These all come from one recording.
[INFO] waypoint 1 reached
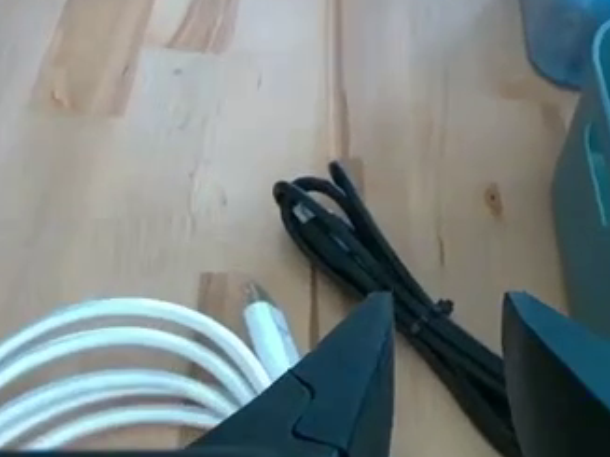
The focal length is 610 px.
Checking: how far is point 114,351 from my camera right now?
About 0.229 m

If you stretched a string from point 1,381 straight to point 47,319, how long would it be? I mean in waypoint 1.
About 0.023 m

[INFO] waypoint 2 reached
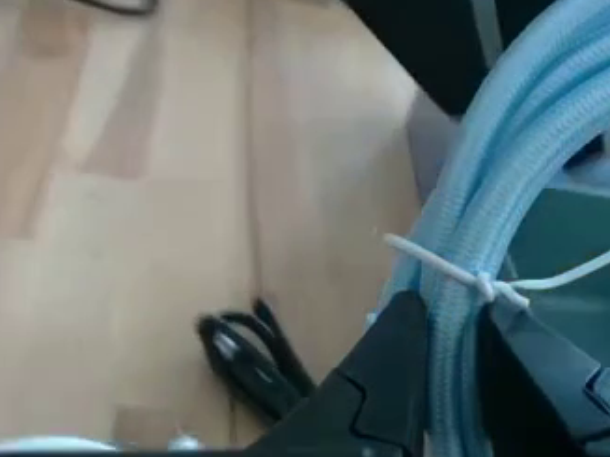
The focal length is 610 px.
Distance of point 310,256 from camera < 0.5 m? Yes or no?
Yes

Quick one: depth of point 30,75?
About 0.372 m

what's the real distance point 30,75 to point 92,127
About 0.051 m

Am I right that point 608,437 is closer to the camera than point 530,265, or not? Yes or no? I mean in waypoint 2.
Yes

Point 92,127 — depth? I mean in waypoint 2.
About 0.357 m

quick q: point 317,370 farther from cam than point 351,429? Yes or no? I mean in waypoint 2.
Yes

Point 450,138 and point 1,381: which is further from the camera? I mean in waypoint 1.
Point 450,138

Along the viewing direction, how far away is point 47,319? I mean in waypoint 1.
About 0.226 m

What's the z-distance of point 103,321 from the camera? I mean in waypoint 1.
About 0.233 m

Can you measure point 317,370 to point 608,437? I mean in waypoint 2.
About 0.235 m

